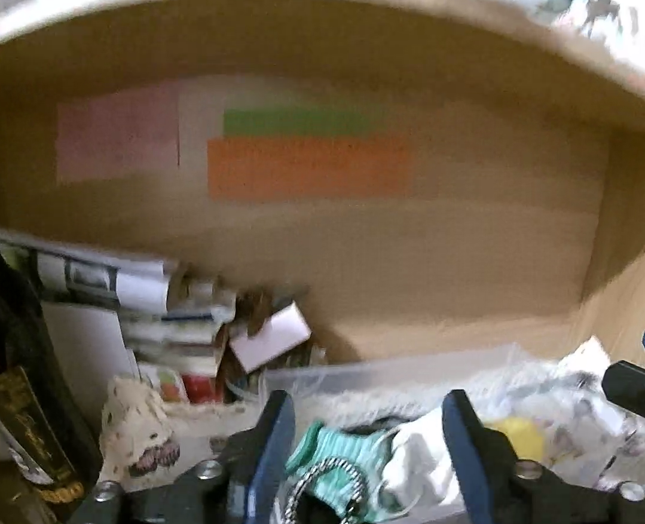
The camera is separated from pixel <559, 19> by 142 millimetres.
In this image, the depth of pixel <562, 400> is roughly 340 millimetres.
In the comparison between pixel <162, 112> and pixel <210, 26>, the closer to the camera is pixel <210, 26>.
The picture puts pixel <565, 376> at a depth of 371 millimetres.
A string stretched from pixel <565, 376> to pixel <361, 131> would measure 381 millimetres.
Of pixel <337, 321> and pixel <361, 131>, the more distant from the viewpoint is pixel <337, 321>.
The straight-line distance between pixel <337, 321> and pixel <162, 112> is 301 millimetres.
